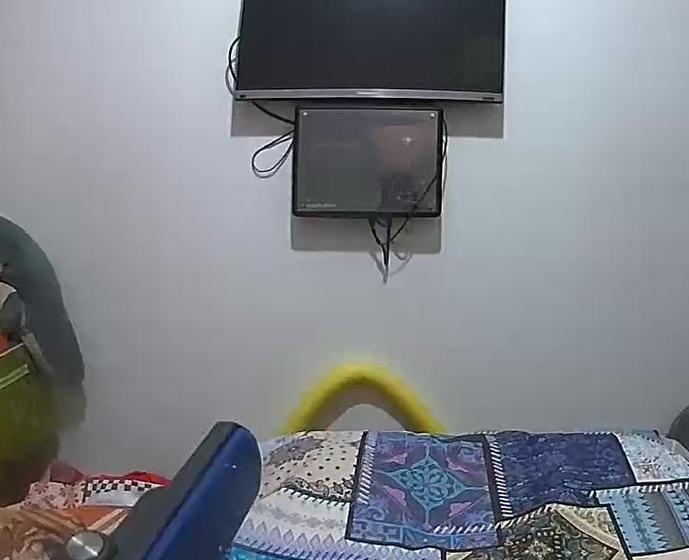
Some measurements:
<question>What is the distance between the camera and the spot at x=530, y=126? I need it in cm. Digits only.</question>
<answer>146.2</answer>
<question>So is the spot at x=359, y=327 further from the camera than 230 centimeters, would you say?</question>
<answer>no</answer>
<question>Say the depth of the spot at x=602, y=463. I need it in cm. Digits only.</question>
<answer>74.3</answer>
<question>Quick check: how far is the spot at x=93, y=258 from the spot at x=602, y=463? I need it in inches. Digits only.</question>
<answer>57.2</answer>
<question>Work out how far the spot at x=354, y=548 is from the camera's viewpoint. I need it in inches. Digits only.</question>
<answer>25.3</answer>
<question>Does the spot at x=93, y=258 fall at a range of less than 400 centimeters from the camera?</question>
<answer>yes</answer>
